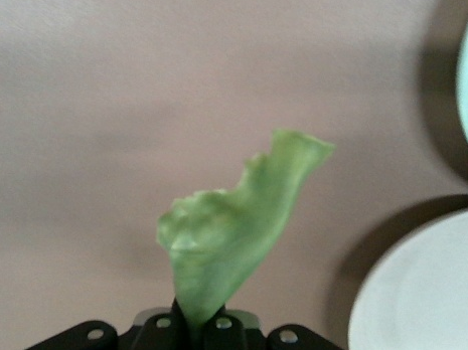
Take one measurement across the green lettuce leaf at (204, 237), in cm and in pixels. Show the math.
Actual size ≈ 3.5 cm
Edges: (162, 215), (257, 266)
Size in pixels = sqrt((257 - 162)^2 + (266 - 215)^2) = 108 px
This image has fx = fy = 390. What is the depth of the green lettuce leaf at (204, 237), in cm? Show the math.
Depth = focal length * actual size / size in pixels = 390 * 3.5 / 108 = 12.6 cm
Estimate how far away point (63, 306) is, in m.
0.307
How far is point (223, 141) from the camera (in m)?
0.266
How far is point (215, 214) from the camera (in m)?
0.122
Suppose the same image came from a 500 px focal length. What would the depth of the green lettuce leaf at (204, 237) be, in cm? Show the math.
Depth = focal length * actual size / size in pixels = 500 * 3.5 / 108 = 16.2 cm
